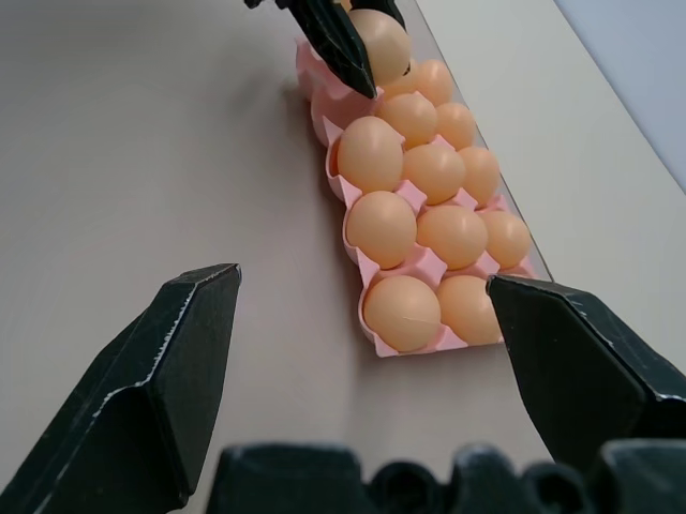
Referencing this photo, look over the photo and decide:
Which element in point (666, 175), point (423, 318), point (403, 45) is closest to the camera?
point (423, 318)

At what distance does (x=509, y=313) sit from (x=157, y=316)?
2.83 inches

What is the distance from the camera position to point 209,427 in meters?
0.079

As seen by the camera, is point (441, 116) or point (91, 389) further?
point (441, 116)

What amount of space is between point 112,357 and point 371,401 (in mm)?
171

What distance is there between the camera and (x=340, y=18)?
0.214 m

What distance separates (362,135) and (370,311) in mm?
100

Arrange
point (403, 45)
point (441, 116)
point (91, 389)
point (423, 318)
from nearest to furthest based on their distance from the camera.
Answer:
point (91, 389) → point (423, 318) → point (403, 45) → point (441, 116)

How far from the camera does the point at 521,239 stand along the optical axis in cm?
26.6

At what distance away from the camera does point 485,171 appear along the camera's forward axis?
11.09 inches

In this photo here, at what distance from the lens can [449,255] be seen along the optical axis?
241 mm

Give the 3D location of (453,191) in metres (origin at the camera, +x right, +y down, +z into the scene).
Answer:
(0.072, -0.041, 0.265)

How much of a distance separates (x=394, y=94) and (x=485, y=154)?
0.251ft

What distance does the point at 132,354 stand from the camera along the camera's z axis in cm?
6.1

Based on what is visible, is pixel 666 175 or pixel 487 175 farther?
pixel 666 175

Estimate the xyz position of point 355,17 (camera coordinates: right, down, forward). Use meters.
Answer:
(0.010, -0.134, 0.235)

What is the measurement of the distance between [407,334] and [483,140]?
0.835ft

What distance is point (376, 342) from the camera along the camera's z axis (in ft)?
0.674

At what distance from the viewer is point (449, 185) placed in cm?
26.2

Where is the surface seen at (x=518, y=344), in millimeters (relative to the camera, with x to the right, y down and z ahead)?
(39, 19, 90)

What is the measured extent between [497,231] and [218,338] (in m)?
0.218

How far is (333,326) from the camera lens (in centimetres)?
22.7

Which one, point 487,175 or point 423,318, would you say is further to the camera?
point 487,175
